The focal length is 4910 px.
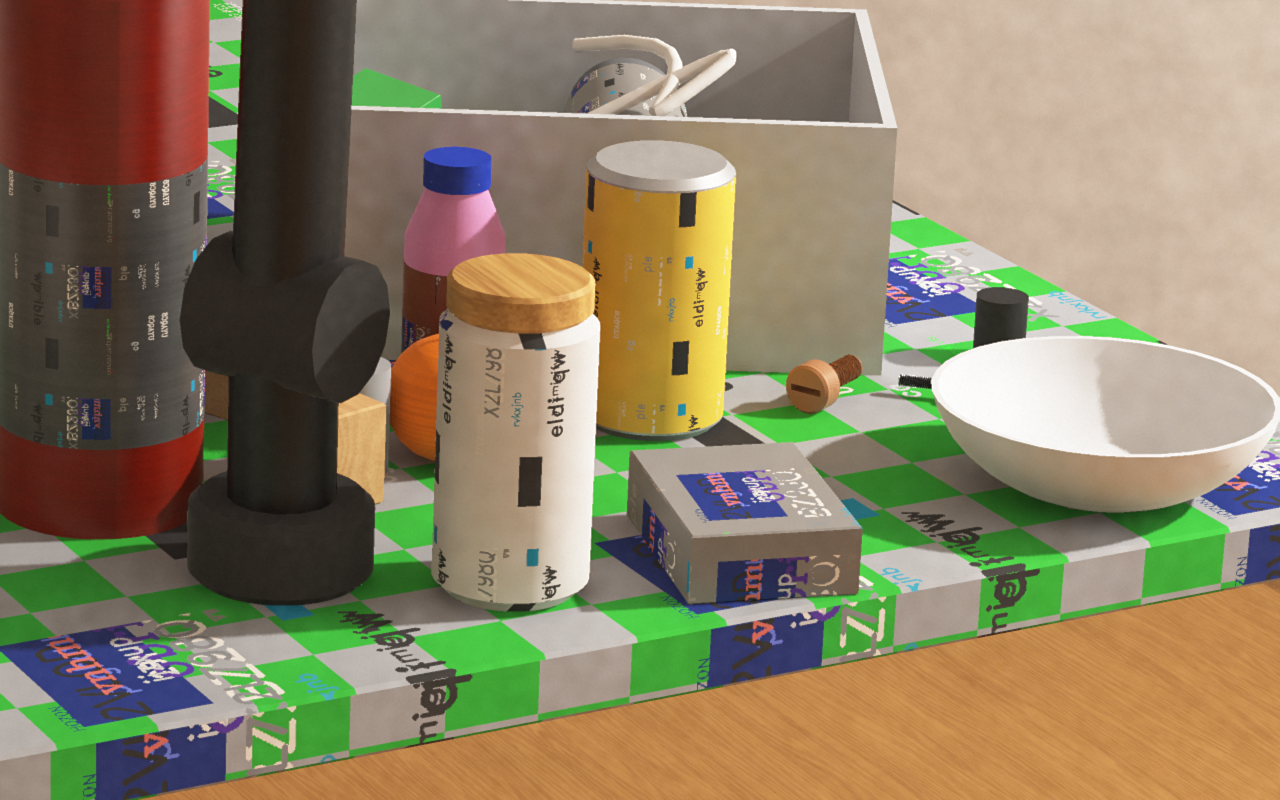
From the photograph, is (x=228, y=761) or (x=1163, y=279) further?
(x=1163, y=279)

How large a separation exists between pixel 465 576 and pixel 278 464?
0.09 metres

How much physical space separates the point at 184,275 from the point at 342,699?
0.714ft

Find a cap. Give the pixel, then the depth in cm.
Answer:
(1000,315), 229.0 cm

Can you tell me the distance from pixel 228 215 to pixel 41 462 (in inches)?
17.30

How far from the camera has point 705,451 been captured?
6.857ft

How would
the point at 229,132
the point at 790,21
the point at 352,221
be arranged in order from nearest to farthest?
1. the point at 352,221
2. the point at 790,21
3. the point at 229,132

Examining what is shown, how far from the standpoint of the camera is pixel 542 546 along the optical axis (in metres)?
1.98

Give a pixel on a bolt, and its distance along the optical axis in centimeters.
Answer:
(820, 382), 221.8 centimeters

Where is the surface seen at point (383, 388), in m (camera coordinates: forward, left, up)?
(2.116, 0.111, 0.005)

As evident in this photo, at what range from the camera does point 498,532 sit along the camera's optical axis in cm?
197.6

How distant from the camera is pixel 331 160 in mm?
1947

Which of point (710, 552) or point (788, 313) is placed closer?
point (710, 552)

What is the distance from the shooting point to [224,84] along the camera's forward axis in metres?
2.68

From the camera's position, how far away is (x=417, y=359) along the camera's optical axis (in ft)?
6.98

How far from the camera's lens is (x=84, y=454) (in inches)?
80.07

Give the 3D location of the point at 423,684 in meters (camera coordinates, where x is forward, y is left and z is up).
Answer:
(1.928, 0.085, -0.112)

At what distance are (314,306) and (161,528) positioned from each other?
16.2 centimetres

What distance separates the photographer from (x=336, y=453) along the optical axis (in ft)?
6.57
